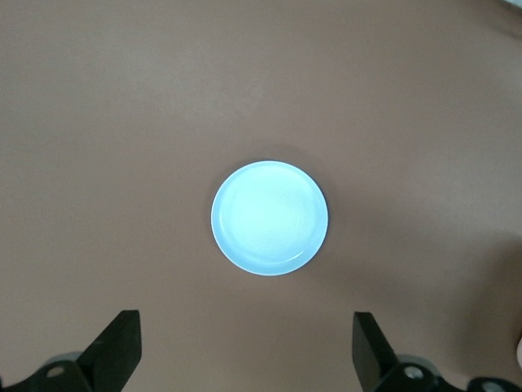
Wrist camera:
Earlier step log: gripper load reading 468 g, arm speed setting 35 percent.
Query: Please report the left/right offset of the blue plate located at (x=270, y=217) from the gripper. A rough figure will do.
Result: right: 12 millimetres
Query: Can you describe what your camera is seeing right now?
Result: I see a round, pale blue dish on a plain brownish-beige surface, with my two dark gripper fingers at the bottom and slivers of other pale objects at the right edge and top right corner.
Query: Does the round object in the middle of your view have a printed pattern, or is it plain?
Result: It looks plain, with no printed pattern.
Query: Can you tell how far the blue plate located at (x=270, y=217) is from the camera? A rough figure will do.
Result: about 591 millimetres
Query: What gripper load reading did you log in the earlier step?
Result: The gripper load reading I logged was 468 g.
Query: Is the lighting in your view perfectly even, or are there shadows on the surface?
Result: The lighting is uneven, with soft shadows on the surface, especially toward the right side.
